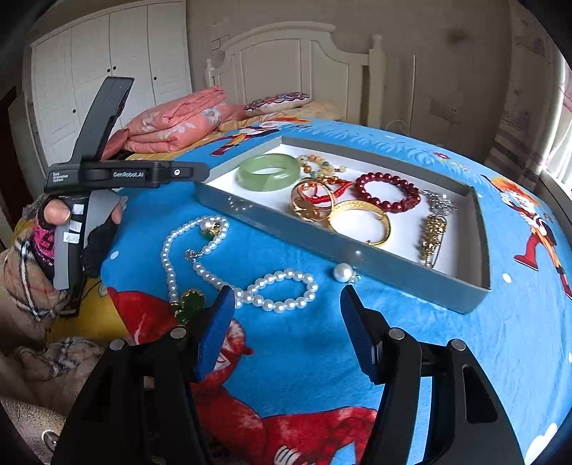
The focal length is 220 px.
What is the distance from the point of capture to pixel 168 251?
0.615 feet

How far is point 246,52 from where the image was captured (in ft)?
3.881

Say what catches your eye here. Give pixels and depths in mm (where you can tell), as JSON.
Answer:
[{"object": "blue cartoon-print bedspread", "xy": [316, 363], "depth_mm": 111}, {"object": "pale green jade bangle", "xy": [269, 171]}, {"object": "dark fingerless glove", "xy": [97, 233]}, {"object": "single loose white pearl", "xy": [342, 273], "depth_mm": 149}, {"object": "long gold brooch", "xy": [433, 236], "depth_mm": 171}, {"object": "dark red glossy bead bracelet", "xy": [388, 191]}]

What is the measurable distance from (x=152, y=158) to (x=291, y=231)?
3.735 feet

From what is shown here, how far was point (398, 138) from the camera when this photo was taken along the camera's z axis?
42.2 centimetres

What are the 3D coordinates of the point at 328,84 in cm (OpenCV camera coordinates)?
(23.4, -88.4, 104.5)

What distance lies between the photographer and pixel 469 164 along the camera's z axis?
1.101 ft

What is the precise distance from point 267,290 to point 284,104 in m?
1.073

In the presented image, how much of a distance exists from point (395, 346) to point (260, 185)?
0.212 meters

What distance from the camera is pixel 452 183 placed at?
0.689 feet

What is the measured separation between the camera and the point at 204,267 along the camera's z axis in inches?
6.76

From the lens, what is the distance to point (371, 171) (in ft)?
0.884

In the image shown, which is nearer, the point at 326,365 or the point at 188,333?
the point at 188,333

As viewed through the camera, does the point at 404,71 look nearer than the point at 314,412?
No

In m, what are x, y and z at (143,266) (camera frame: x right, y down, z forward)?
(-0.136, 0.028, 0.176)

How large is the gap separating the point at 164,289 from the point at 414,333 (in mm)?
187

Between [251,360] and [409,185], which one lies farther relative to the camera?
[409,185]

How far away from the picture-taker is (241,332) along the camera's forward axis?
12.8cm
